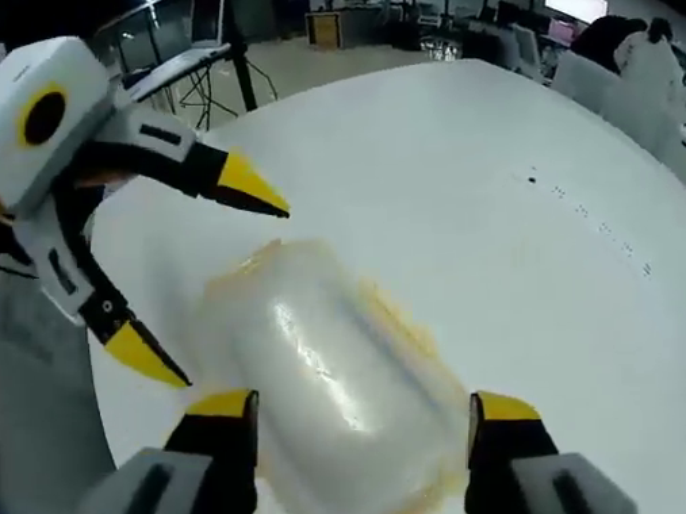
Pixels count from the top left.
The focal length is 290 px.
Operator: i need the depth for the point at column 164, row 346
Robot: 22.5cm
Operator: Any idea how far the point at column 493, row 196 is from the point at column 432, row 129?
Robot: 17.3cm
Operator: Tell me how far into the scene the point at column 240, row 372 sits, measured from the camera.
Robot: 20.7cm
Operator: Which one is farther, camera-wise: the point at column 432, row 129 or the point at column 299, row 279?
Robot: The point at column 432, row 129
